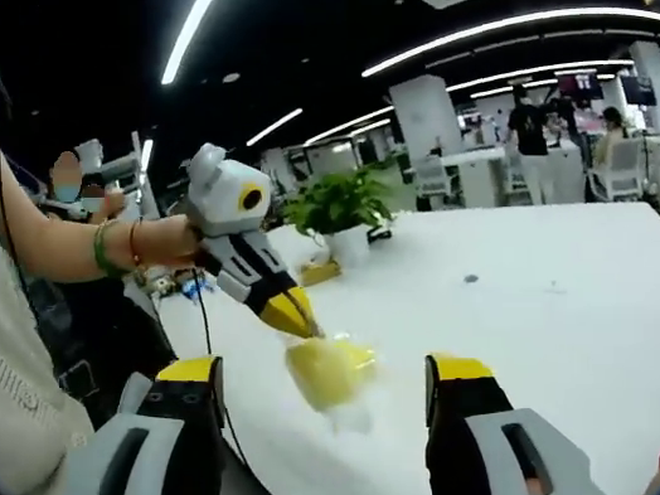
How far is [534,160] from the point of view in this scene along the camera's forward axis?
77.80 inches

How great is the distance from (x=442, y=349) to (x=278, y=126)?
557.9 cm

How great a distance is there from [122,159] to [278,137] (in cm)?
399.6

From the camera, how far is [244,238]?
0.865ft

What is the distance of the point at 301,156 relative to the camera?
5332 mm

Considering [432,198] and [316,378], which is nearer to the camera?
[316,378]

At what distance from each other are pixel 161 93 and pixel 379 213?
3461mm

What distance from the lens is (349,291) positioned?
74.3 centimetres

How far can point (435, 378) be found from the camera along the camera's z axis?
8.4 centimetres

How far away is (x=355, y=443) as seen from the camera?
29.1 cm

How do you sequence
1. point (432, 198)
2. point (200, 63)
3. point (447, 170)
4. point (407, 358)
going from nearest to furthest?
1. point (407, 358)
2. point (200, 63)
3. point (447, 170)
4. point (432, 198)

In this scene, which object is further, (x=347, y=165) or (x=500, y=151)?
(x=347, y=165)

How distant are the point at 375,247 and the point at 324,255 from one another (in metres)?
0.24

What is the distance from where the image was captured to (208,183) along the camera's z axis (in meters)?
0.22

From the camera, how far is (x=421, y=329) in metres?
0.49

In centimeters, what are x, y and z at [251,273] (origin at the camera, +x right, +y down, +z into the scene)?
(-7.2, 2.4, 23.5)

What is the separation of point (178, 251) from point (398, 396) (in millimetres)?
362

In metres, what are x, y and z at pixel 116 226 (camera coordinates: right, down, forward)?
(-0.266, -0.025, 0.253)

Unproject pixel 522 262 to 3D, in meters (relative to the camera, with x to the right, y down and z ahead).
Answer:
(0.486, 0.041, 0.546)

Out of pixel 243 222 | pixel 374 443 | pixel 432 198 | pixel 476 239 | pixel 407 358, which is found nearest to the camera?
pixel 243 222

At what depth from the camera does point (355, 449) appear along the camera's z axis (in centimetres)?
28.3

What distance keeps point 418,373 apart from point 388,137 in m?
5.43

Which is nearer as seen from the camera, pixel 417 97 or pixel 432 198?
pixel 432 198
